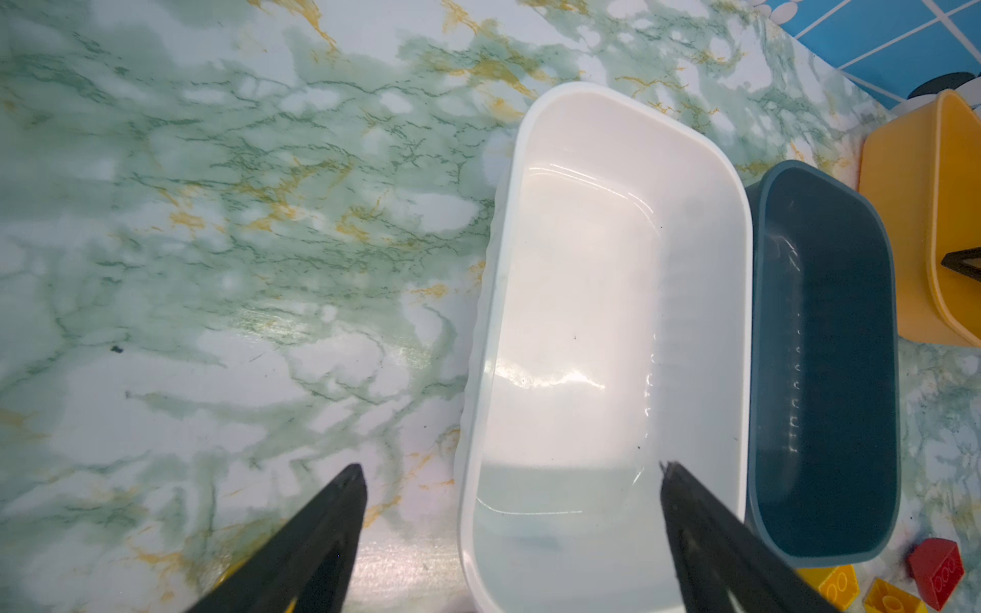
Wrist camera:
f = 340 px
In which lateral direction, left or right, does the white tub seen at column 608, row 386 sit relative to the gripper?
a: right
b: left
a
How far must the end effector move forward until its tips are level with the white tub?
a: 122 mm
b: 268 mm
a
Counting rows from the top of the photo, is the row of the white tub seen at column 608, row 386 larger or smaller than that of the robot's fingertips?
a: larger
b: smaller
b
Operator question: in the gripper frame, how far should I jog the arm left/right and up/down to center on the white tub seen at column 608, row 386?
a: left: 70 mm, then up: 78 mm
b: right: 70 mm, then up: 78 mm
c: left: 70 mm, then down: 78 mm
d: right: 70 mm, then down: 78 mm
d
